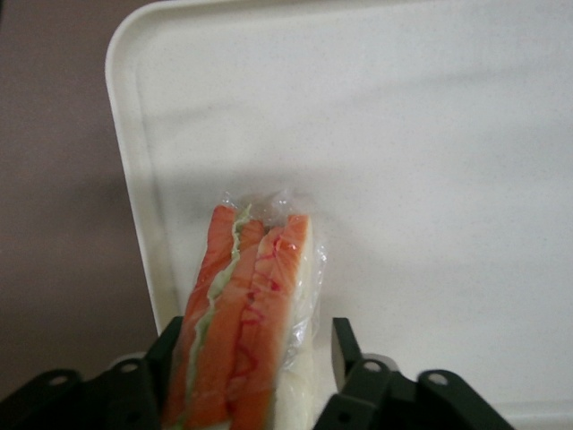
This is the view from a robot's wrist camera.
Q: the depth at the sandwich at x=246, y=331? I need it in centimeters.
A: 12.9 cm
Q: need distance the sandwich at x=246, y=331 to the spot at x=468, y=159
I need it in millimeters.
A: 147 mm
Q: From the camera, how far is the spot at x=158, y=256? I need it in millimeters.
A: 205 mm
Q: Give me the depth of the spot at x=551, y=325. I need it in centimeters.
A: 20.8 cm
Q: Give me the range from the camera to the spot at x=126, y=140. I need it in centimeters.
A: 18.7 cm
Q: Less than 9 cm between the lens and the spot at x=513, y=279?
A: No
